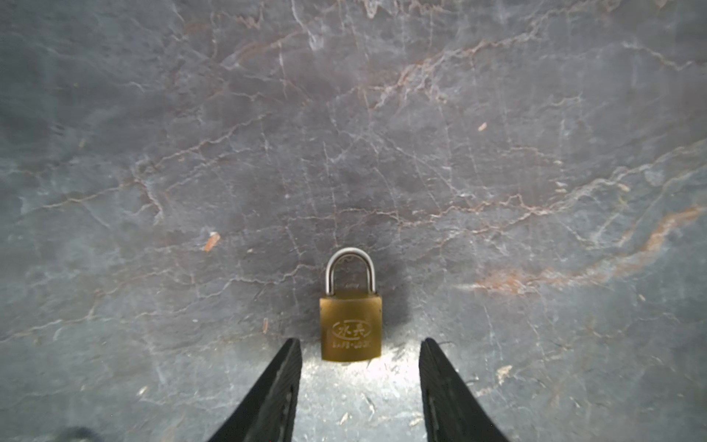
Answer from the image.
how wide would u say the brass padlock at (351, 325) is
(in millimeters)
25 mm
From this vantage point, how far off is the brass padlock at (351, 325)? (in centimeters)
9.6 cm
